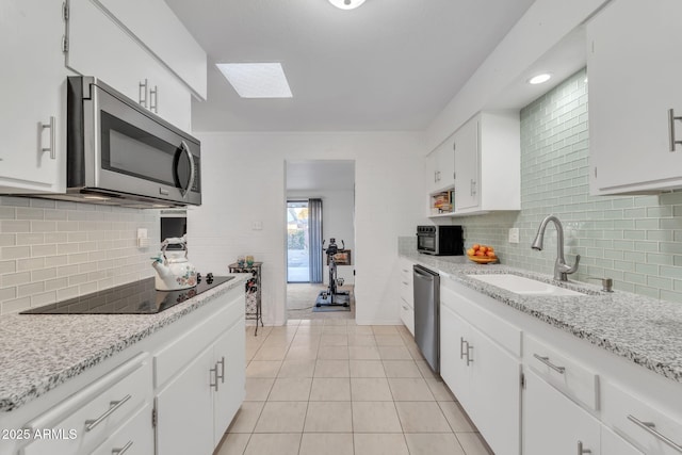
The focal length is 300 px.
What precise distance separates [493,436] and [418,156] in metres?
3.04

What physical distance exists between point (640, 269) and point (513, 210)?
1048 millimetres

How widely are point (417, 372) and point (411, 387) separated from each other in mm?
255

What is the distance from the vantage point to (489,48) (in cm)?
202

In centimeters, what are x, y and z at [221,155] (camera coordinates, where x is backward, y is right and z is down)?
(-374, -151, -91)

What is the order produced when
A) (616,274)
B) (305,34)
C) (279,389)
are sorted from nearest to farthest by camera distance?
(616,274)
(305,34)
(279,389)

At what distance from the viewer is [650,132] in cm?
103

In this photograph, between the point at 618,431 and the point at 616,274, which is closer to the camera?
the point at 618,431

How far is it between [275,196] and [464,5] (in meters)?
2.71

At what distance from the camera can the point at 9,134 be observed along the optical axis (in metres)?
0.85

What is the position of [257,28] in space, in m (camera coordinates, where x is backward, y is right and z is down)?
(-1.82, -0.51, -1.22)

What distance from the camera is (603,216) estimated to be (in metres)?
1.60

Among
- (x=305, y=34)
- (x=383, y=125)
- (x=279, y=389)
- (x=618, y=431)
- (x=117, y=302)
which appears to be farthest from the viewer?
(x=383, y=125)

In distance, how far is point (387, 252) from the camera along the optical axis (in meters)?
3.79

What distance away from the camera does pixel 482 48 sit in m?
2.02

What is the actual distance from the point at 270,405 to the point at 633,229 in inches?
91.9

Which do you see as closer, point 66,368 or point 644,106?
point 66,368

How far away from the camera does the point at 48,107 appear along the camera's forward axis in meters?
0.96

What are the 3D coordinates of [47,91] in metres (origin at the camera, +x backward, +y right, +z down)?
(-0.96, -0.94, -0.44)

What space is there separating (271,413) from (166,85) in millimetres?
2088

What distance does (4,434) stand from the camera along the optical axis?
557 millimetres

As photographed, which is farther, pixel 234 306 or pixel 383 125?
pixel 383 125

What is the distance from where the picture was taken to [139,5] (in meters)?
1.39
